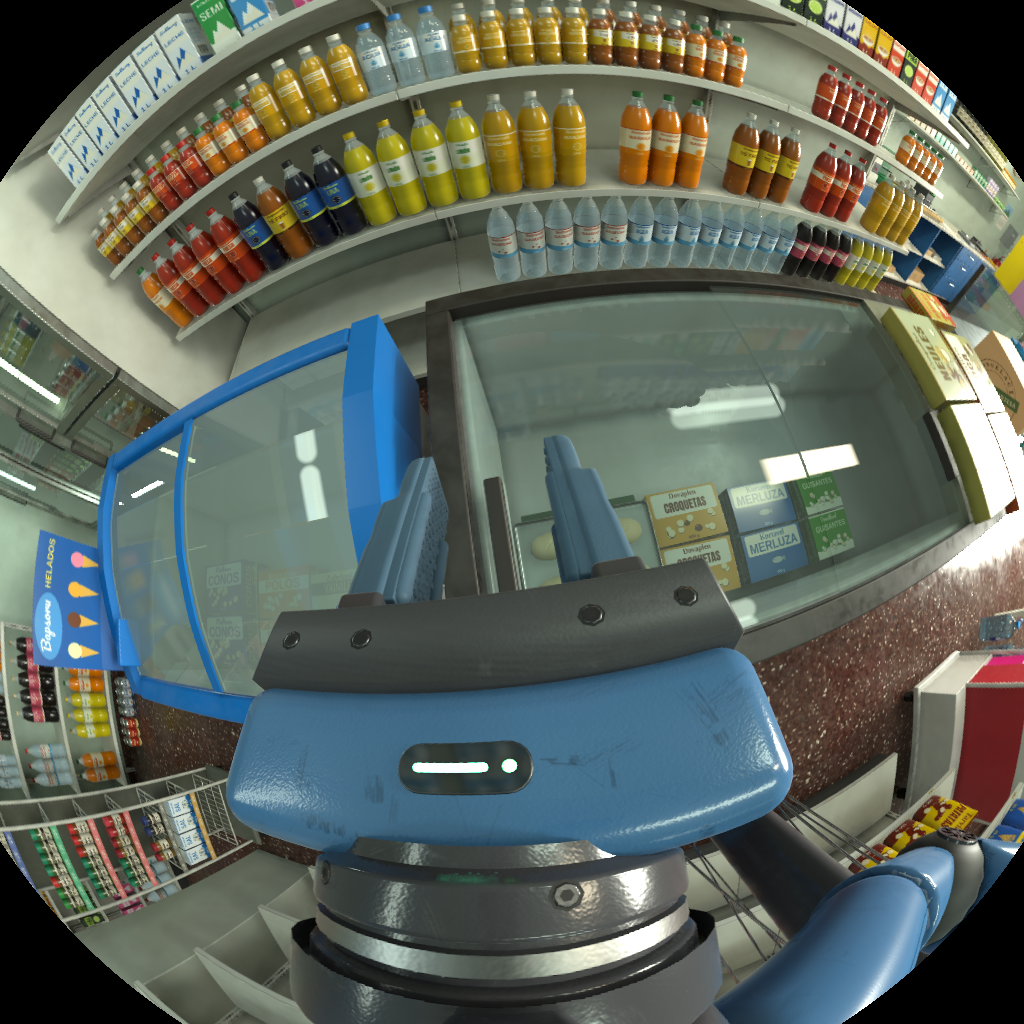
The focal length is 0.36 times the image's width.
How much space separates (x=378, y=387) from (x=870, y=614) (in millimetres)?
2019

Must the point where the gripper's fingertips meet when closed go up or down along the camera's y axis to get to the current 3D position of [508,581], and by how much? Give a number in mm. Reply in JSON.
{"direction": "down", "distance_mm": 99}

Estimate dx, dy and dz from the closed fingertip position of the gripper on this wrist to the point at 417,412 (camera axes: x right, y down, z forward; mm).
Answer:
(-175, -177, 525)

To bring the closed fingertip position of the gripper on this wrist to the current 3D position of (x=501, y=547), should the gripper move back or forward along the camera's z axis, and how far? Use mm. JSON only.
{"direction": "forward", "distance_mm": 296}

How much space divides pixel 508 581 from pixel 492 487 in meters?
0.123

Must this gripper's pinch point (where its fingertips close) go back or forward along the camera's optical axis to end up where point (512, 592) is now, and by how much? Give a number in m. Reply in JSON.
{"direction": "back", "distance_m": 0.084}

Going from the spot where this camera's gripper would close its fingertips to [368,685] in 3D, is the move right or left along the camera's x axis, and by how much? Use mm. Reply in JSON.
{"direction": "left", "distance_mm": 17}

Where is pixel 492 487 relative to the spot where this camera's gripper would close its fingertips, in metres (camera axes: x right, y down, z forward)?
(-0.017, -0.016, 0.319)

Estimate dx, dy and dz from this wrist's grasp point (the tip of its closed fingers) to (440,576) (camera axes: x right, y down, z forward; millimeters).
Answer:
(-17, 37, -30)

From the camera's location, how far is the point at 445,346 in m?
0.557

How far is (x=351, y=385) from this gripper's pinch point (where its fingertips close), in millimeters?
425

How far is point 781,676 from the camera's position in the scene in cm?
106.9

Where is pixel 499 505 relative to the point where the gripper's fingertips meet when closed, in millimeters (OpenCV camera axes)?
(-8, 7, 311)

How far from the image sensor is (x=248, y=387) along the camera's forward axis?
1.708 feet

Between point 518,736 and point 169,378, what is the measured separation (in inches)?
63.96

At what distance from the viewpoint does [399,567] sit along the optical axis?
94mm

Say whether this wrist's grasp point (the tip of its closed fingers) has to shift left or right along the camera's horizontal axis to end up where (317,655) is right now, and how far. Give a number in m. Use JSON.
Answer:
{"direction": "left", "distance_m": 0.030}

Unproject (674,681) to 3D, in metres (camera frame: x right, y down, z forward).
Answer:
(0.024, 0.025, 0.047)

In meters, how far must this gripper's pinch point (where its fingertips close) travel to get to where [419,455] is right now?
0.529

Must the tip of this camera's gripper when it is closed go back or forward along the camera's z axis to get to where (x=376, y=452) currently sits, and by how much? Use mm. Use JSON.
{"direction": "forward", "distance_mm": 301}
